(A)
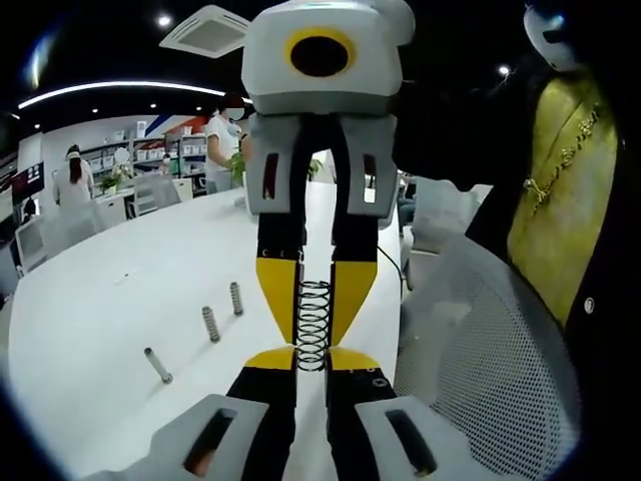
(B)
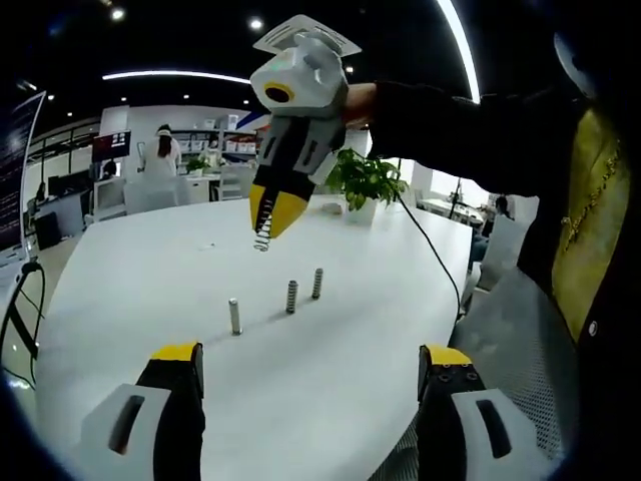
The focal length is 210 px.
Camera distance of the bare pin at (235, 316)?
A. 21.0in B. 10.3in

B

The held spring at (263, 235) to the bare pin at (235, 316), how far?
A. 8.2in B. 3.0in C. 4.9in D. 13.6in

C

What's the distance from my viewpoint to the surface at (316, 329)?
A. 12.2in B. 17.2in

A

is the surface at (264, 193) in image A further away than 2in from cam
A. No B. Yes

B

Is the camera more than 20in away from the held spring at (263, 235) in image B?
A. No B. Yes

A

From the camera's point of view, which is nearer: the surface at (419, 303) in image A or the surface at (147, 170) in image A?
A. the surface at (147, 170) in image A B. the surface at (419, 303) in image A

B

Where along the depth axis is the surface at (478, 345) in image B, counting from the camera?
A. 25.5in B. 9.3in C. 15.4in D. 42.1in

B

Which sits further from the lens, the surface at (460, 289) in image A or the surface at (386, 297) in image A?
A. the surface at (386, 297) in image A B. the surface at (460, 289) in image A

A

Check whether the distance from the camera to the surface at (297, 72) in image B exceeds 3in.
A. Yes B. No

A

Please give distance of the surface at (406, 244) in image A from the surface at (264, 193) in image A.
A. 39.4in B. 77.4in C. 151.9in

A

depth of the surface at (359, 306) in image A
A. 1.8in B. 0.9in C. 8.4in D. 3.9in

D

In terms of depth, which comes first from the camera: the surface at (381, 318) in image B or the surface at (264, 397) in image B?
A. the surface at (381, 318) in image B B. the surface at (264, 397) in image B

B

